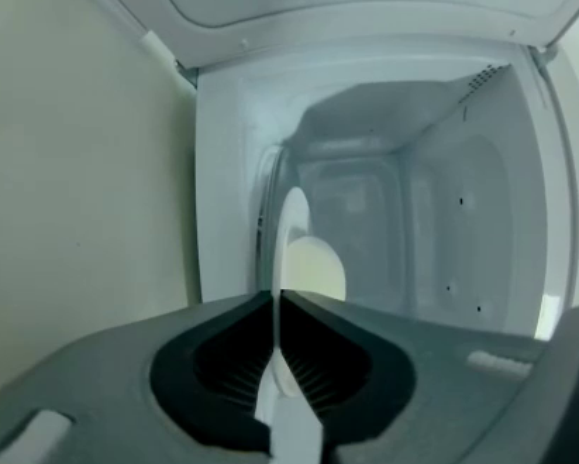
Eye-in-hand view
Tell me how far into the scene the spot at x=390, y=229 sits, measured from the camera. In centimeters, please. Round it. 34 cm.
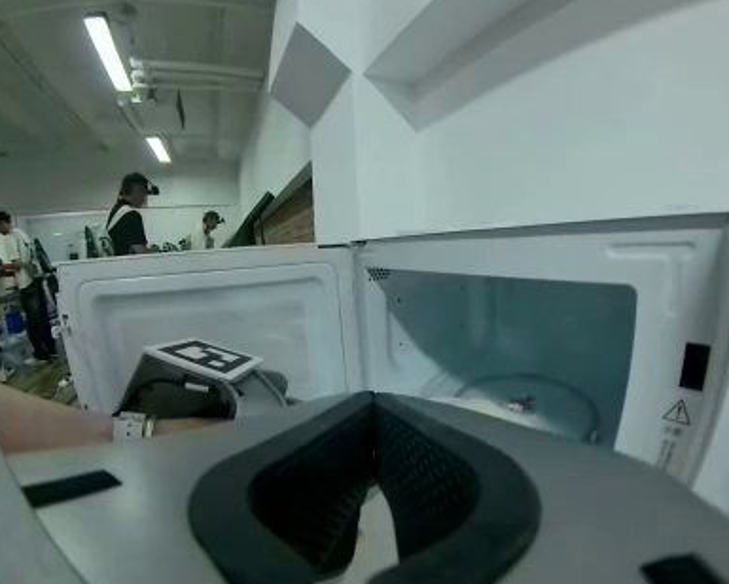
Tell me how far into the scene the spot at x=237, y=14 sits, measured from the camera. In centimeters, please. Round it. 177 cm.
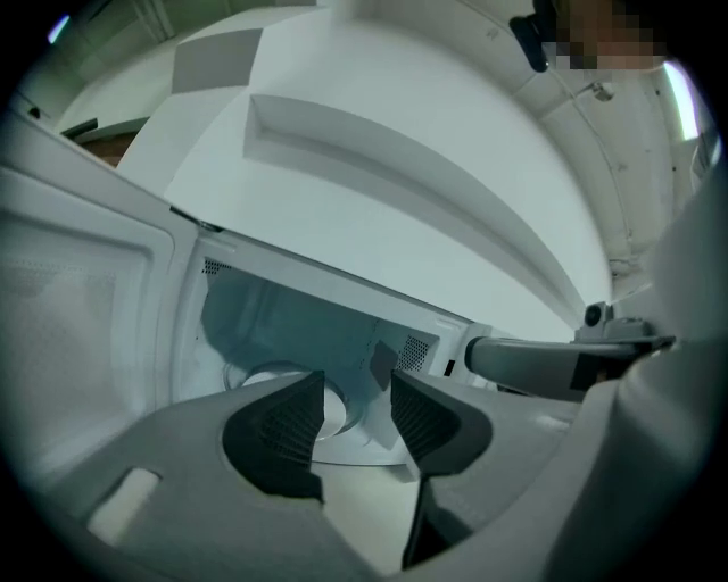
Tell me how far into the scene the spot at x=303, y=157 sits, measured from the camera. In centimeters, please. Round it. 49 cm.
